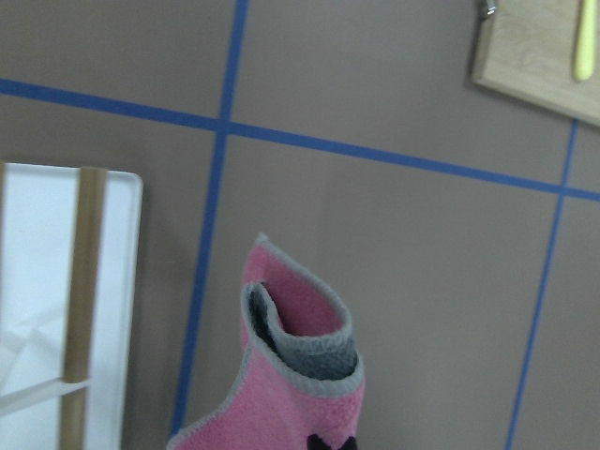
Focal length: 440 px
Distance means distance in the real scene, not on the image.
[request] Please estimate how far the spot at pixel [447, 44] lies from the spot at pixel [127, 367]. Tell me briefly.
[reply] approx 41.1 cm
[request] How far into the scene is the spot at pixel [189, 113], counting from the camera? Tell me briefly.
[reply] 34.4 cm, roughly.
[request] Tell me the distance between the camera and the spot at pixel [127, 367]. Tell me briefly.
[reply] The depth is 34.9 cm.
